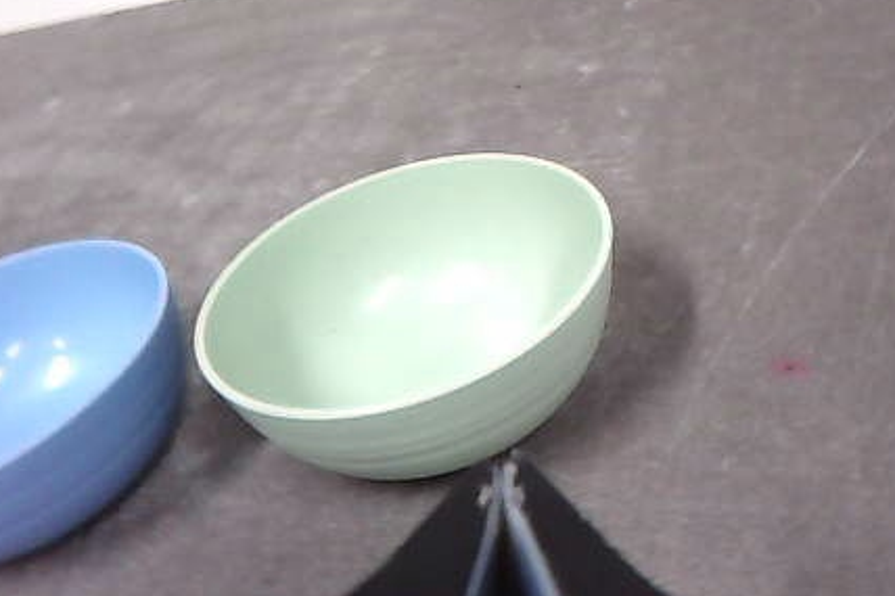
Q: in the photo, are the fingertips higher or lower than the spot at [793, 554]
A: Higher.
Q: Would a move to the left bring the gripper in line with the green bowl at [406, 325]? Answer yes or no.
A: Yes.
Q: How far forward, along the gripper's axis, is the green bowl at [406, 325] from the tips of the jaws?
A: About 21.4 centimeters.
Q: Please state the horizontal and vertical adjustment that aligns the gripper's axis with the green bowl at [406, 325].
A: 3.6 centimeters left, 6.6 centimeters down.
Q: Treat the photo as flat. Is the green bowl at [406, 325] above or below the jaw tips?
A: Above.
